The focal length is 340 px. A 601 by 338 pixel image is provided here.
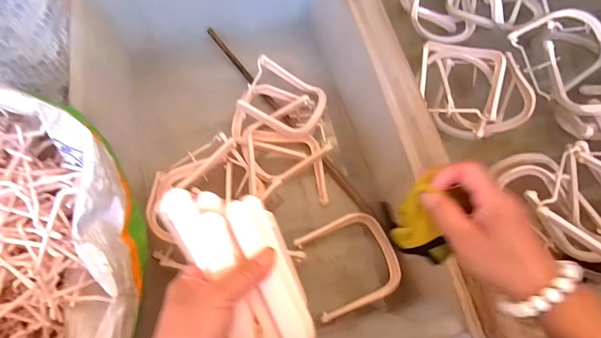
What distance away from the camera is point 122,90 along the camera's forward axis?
78.8cm

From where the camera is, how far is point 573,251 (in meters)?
0.613

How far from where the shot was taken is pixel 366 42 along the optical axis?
26.60 inches

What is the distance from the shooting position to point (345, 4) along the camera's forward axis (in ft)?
2.375

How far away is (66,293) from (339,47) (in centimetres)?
70.3

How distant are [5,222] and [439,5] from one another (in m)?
1.004

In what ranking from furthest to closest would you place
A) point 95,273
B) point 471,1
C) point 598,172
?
point 471,1 → point 598,172 → point 95,273

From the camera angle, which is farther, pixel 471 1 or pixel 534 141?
pixel 471 1

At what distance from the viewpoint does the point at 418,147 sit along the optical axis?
1.879 feet

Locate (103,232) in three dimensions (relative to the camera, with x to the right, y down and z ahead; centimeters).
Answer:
(-25.2, 8.0, 44.0)

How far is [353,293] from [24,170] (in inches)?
23.98

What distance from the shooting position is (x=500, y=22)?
790 mm

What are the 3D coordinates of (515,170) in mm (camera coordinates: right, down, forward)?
(404, 3, 647)

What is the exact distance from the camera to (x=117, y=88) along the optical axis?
0.768m

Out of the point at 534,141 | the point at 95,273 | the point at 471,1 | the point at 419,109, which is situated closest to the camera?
the point at 95,273

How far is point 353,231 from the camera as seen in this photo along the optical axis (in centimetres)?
74.0

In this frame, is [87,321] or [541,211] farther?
[541,211]

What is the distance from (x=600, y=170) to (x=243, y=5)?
893 mm

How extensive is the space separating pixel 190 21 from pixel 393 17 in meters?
0.522

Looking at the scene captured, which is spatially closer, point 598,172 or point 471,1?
point 598,172

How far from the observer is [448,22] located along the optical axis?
0.828 metres

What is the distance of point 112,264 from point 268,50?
759 millimetres

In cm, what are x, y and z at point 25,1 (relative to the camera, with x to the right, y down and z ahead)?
(-49.0, -29.7, 61.4)
